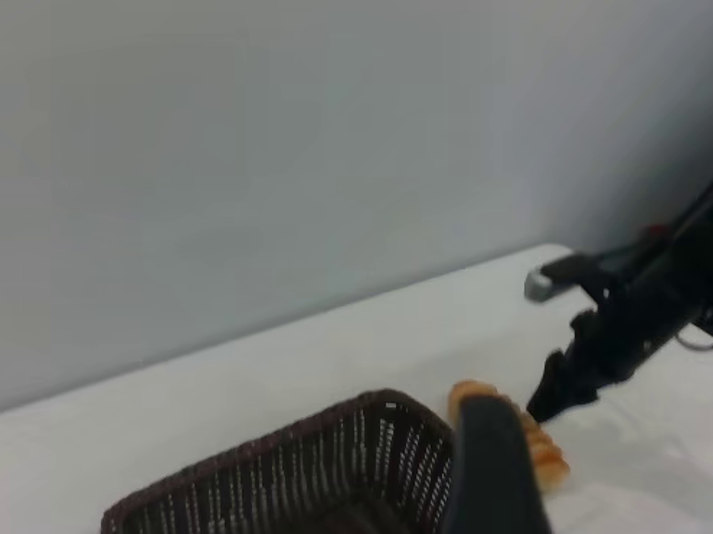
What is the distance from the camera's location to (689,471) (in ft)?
2.890

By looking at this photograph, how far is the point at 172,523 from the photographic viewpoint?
69.5 centimetres

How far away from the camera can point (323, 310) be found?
1.084 metres

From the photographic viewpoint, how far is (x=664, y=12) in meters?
1.111

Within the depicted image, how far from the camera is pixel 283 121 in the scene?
2.930 ft

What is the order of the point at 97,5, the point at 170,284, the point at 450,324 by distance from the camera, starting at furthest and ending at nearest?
the point at 450,324 > the point at 170,284 > the point at 97,5

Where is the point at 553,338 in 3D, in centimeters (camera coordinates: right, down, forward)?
(23.6, 8.6, 106.4)

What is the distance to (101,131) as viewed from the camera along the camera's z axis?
2.591 ft

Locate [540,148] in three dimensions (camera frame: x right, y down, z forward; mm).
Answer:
(236, -152, 1139)

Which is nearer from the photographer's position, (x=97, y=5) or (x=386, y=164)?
(x=97, y=5)

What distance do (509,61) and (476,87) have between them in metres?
0.049

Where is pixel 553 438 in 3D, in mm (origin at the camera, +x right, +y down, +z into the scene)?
(200, 174, 906)

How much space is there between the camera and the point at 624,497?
0.844 metres

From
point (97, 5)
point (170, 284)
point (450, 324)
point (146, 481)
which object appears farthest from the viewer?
point (450, 324)

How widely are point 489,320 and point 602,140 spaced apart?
31.1 cm

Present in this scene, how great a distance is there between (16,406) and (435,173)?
0.534 meters

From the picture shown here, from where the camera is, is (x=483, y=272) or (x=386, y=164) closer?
(x=386, y=164)

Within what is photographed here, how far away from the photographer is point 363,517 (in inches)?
30.75

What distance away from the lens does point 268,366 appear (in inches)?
38.69

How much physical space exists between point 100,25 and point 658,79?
2.506ft

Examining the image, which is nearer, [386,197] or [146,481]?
[146,481]

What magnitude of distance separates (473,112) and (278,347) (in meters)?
0.355

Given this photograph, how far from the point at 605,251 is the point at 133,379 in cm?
75.9
